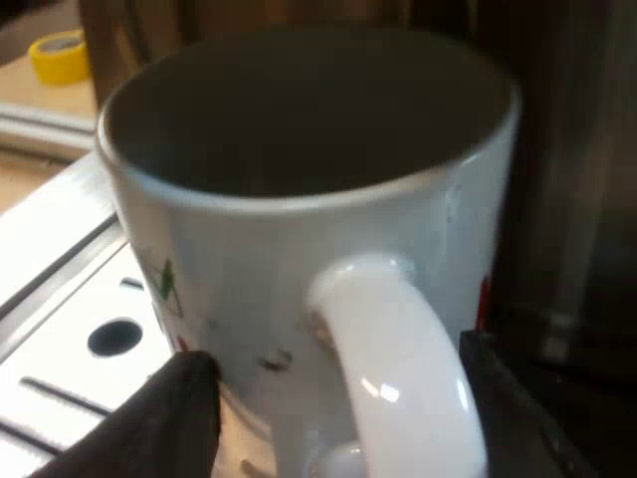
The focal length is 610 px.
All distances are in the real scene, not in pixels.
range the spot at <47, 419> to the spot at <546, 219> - 16.4 cm
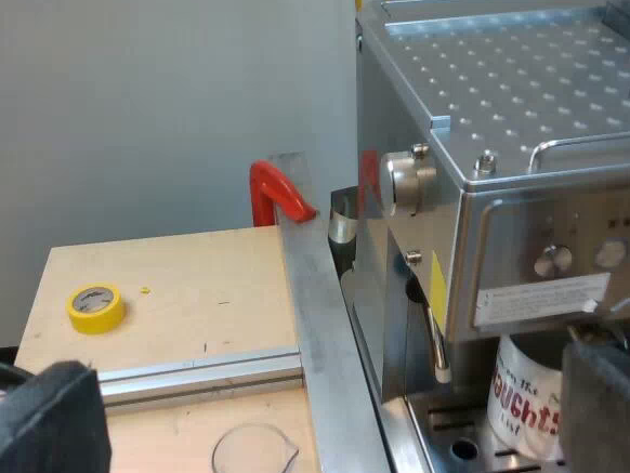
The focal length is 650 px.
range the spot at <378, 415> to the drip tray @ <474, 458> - 8.5 cm
